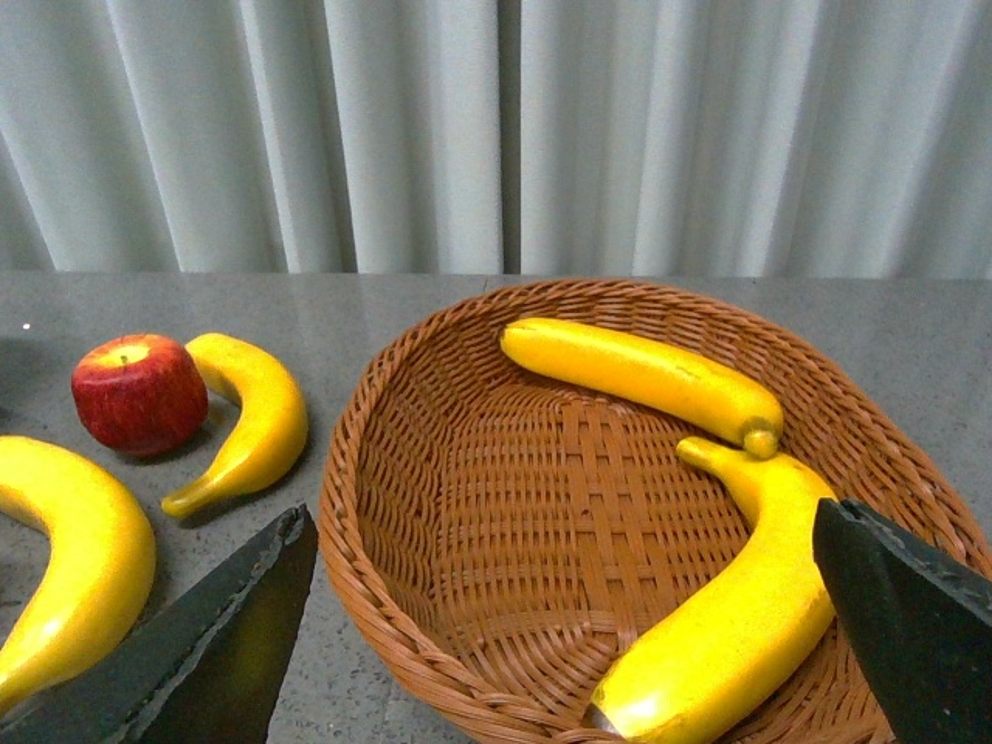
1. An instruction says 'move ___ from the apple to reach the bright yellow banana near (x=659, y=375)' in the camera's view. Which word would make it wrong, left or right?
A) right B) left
B
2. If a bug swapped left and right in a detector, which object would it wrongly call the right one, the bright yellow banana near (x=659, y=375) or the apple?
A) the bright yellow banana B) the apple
B
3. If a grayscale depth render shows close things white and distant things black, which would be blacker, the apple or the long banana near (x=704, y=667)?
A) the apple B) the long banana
A
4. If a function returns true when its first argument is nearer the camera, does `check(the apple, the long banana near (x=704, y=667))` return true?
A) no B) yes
A
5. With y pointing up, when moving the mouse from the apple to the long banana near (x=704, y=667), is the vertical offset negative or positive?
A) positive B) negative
B
